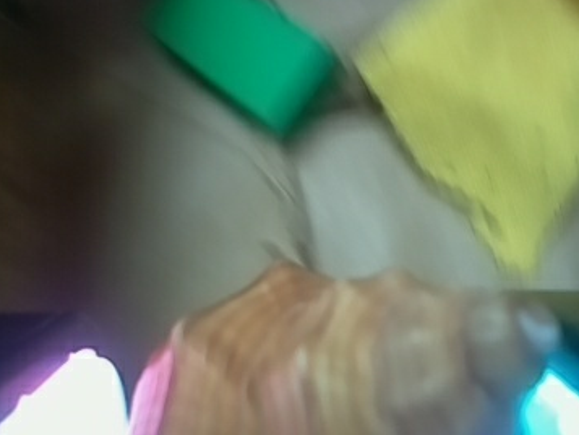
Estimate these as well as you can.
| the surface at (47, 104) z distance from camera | 193 millimetres |
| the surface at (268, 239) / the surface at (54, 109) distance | 96 millimetres |
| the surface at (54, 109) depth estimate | 193 millimetres |
